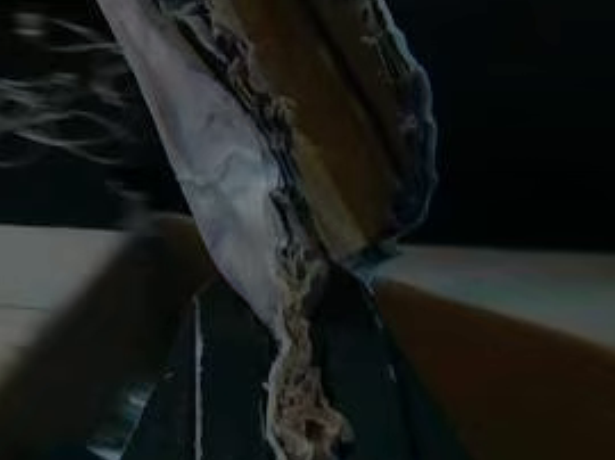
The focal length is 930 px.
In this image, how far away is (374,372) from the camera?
8.4cm

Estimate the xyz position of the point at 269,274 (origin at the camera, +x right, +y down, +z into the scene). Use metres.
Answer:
(-0.004, 0.004, 0.090)

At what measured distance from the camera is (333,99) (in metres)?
0.102

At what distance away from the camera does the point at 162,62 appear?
9.5 cm

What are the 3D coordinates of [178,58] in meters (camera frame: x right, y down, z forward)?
(-0.013, -0.018, 0.094)

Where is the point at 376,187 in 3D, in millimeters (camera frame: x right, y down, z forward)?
(7, -5, 102)

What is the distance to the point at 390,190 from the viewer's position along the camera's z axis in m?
0.104

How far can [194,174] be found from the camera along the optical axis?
0.095m

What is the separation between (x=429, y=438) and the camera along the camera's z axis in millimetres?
80

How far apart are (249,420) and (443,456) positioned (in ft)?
0.052

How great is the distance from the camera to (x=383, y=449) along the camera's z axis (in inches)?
3.06

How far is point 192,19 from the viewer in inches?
3.71

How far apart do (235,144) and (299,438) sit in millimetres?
30

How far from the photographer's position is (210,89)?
0.308ft
